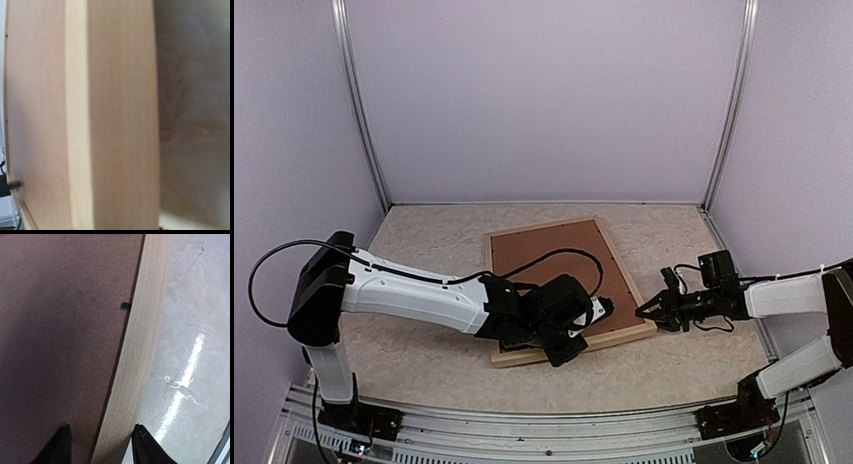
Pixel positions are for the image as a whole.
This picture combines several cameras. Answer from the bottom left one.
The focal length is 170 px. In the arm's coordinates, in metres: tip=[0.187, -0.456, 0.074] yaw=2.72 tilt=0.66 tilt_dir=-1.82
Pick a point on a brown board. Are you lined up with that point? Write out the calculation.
Brown board: at (17, 354)
Where the gripper would land if lowered straight down: (101, 433)
Gap right in the picture ≈ -0.063 m
Gap up in the picture ≈ 0.052 m
Picture right, in the arm's axes = (cos(yaw), sin(yaw)) = (cos(2.72), sin(2.72)) = (-0.912, 0.409)
Picture up, in the arm's axes = (-sin(yaw), cos(yaw)) = (-0.409, -0.912)
Move = gap right · picture right + gap up · picture up = -0.063 · (-0.912, 0.409) + 0.052 · (-0.409, -0.912) = (0.036, -0.073) m
New position = tip + move = (0.187, -0.456) + (0.036, -0.073) = (0.223, -0.529) m
Distance to move = √(0.036² + (-0.073)²) = 0.081 m
Lined up (within 0.02 m)? 0.081 ≥ 0.02, so no
